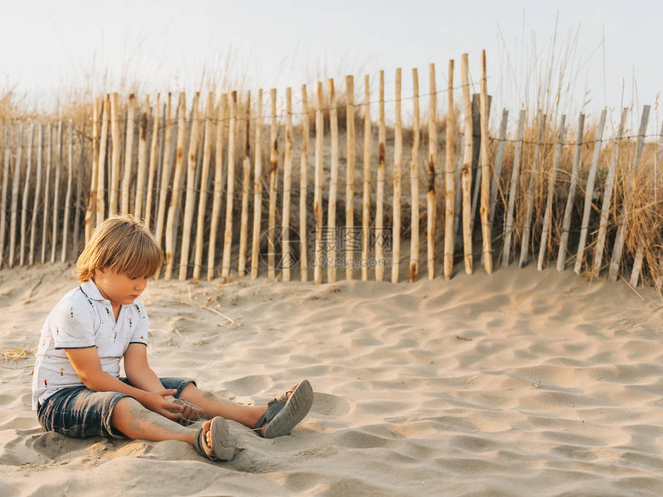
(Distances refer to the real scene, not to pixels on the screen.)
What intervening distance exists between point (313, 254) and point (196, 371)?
2.18m

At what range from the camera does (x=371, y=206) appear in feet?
20.1

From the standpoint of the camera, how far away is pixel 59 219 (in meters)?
6.85

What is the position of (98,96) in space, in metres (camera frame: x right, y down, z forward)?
(-2.61, -1.70, 7.09)

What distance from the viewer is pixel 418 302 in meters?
4.71

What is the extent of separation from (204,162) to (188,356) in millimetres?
2356

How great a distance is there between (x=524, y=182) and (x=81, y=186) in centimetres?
440

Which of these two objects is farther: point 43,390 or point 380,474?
point 43,390

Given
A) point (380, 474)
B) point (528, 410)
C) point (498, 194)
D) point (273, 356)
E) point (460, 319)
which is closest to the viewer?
point (380, 474)

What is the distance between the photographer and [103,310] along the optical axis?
237cm

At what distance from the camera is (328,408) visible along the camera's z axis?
2779 millimetres

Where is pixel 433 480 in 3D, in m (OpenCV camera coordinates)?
(0.31, 0.71, 1.95)

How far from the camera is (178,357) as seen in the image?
12.2 ft

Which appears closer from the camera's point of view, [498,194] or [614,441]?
[614,441]

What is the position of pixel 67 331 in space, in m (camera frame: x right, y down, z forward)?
(-0.94, 0.29, 2.24)

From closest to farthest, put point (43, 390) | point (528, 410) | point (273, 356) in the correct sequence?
point (43, 390) < point (528, 410) < point (273, 356)

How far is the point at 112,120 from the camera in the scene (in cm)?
604

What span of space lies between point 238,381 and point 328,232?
7.62 ft

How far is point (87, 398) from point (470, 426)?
1.46 m

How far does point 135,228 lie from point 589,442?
6.15ft

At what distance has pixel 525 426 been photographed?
2.56m

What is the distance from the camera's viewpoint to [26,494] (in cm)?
179
